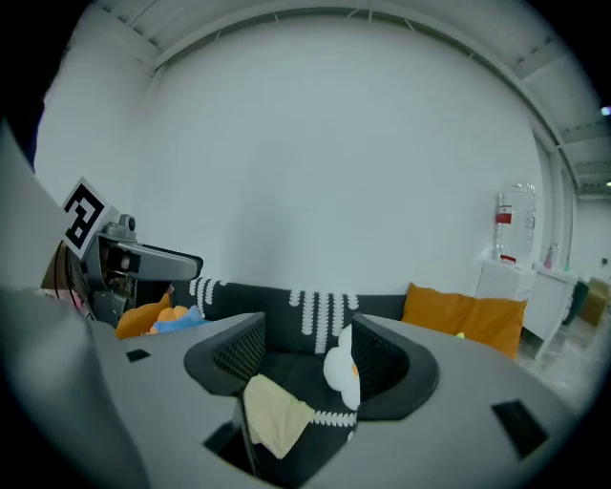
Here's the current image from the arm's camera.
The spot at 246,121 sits 59.7 centimeters from the camera.
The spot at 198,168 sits 66.2 centimeters from the camera.
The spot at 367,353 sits 7.9 centimeters from the camera.
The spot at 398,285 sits 61.4 centimeters from the camera.
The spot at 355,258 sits 62.5 centimeters from the camera.
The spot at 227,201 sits 66.4 centimeters from the camera.
